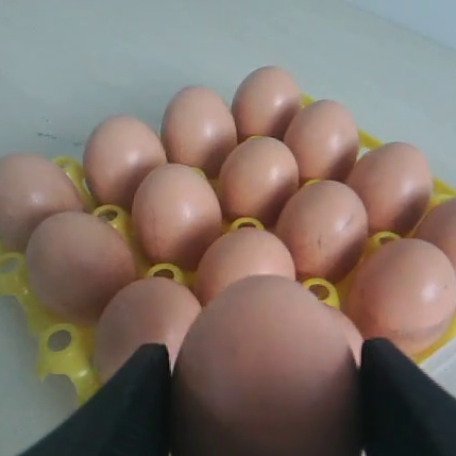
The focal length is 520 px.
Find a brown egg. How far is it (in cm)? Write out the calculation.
Location: (266, 415)
Edge pixels: (172, 392), (357, 392)
Size in the image = 357 - 172 = 185 px
Real size ≈ 3.6 cm
Depth = focal length × real size / size in the image = 520 × 3.6 / 185 = 10.1 cm
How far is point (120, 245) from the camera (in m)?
0.226
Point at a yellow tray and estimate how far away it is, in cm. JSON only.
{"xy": [65, 356], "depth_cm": 20.6}
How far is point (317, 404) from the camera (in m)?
0.096
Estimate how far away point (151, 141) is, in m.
0.267
